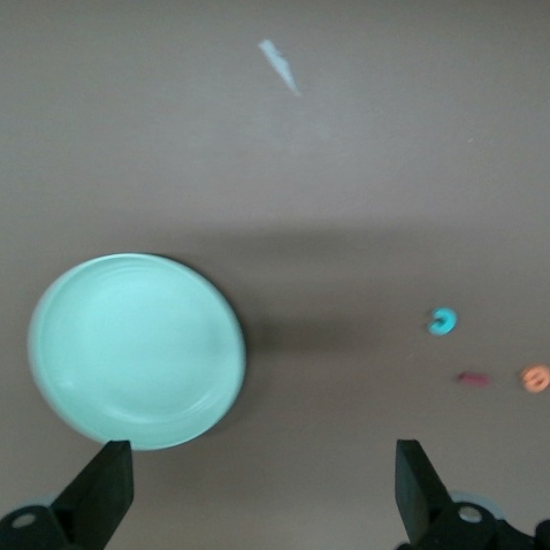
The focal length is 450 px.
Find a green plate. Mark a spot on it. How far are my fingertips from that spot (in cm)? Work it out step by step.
Where the fingertips would meet: pixel (265, 449), depth ~ 16.4 cm
Green plate: pixel (137, 356), depth ~ 44.2 cm
Forward = object depth - fingertip depth = 44.2 - 16.4 = 27.8 cm
Right of the fingertips ~ -14.4 cm
Down from the fingertips ~ 1.2 cm
Total distance = sqrt(forward**2 + right**2 + down**2) = sqrt(27.8**2 + (-14.4)**2 + 1.2**2) = 31.3 cm
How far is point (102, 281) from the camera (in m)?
0.419
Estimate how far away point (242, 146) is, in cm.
40.3
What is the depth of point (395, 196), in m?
0.413
